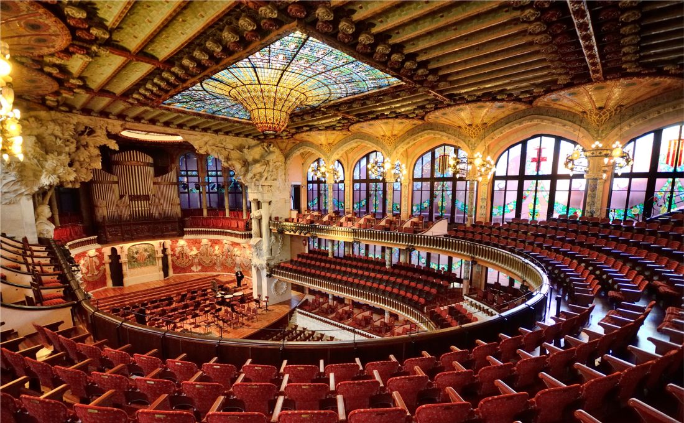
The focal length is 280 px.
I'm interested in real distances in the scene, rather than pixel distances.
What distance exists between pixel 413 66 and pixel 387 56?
80 centimetres

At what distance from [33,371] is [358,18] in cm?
714

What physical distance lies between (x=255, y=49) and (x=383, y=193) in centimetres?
1272

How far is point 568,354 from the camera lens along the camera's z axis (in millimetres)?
3283

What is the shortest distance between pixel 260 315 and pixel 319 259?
4416 mm

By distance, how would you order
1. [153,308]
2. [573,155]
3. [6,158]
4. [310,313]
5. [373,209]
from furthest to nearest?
[373,209] → [310,313] → [153,308] → [573,155] → [6,158]

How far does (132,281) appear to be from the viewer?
16.5 m

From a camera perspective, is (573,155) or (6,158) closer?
(6,158)

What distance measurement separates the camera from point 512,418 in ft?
8.55

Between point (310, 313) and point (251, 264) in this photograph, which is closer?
point (310, 313)

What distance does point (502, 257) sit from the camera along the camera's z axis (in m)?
9.38

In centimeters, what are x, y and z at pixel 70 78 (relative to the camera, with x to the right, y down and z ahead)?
(-717, -352, 744)

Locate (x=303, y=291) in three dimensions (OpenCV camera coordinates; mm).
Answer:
(-2544, 5315, 18734)

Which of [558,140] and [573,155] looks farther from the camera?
[558,140]

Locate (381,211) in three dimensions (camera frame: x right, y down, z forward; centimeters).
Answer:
(251, 2, 1789)

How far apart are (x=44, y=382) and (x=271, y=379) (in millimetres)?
2863

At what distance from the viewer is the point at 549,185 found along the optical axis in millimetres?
12414

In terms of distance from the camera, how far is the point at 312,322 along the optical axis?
49.0ft

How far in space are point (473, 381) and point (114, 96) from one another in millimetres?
11850

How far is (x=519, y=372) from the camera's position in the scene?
319 centimetres

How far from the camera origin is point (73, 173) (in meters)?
10.9

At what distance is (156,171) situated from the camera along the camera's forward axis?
17609 mm

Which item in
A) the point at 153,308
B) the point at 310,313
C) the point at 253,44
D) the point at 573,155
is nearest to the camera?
the point at 253,44
